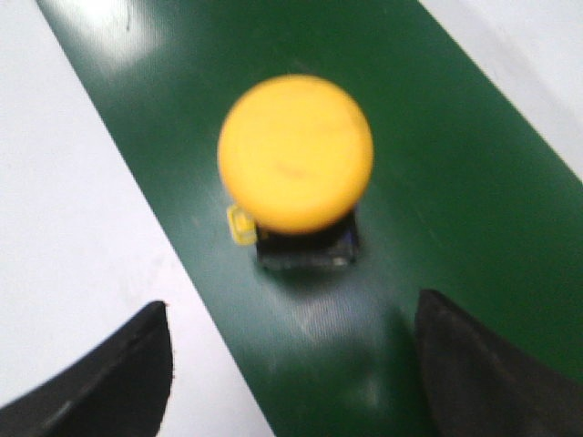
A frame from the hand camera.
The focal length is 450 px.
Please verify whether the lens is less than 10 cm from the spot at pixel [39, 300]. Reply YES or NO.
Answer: NO
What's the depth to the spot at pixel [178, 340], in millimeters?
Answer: approximately 236 mm
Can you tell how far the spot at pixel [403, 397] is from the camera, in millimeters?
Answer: approximately 158 mm
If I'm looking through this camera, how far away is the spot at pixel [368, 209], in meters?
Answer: approximately 0.178 m
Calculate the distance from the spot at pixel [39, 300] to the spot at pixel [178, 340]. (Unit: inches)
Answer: approximately 3.1 in
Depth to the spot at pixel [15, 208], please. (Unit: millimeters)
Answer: approximately 261 mm
